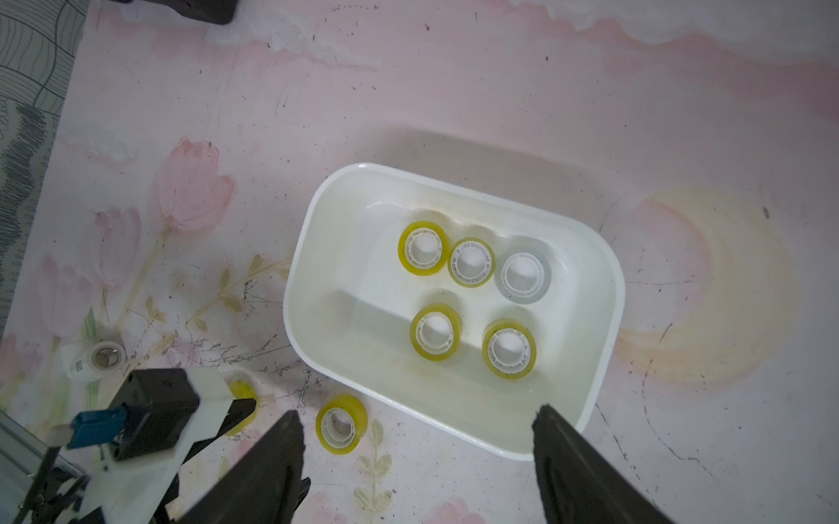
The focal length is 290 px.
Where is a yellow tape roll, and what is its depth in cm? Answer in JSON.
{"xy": [342, 417], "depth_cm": 30.6}
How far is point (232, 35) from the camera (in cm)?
34.7
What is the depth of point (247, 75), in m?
0.341
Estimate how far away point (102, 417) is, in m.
0.144
